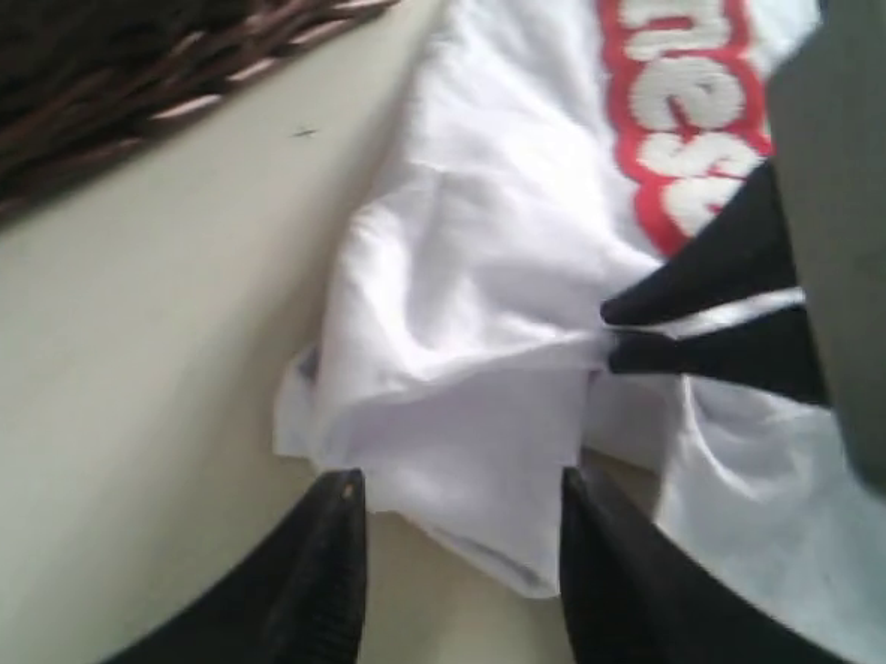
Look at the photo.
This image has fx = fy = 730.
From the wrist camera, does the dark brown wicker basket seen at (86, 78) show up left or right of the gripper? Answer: left
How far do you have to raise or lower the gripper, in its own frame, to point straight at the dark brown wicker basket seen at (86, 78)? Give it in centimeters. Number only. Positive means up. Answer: 6.3
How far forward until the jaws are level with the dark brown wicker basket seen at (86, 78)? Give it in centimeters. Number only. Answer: 14.1
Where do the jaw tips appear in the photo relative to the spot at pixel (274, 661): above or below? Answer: above
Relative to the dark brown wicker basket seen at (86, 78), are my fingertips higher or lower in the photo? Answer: lower
